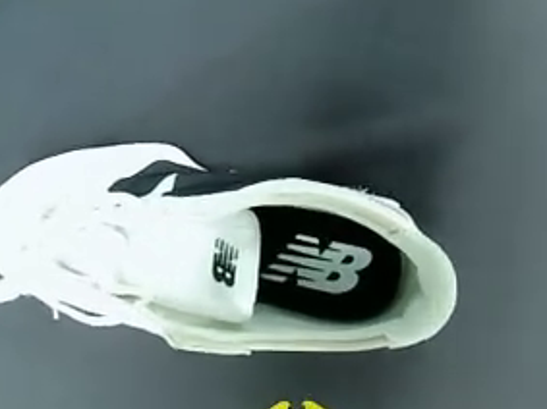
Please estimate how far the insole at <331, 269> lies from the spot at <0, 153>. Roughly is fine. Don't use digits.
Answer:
Twenty-seven centimetres.
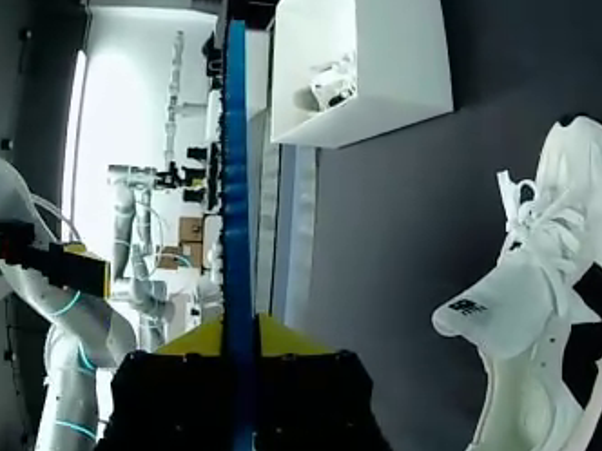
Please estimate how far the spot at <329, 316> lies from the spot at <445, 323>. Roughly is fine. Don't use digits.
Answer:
Sixty centimetres.
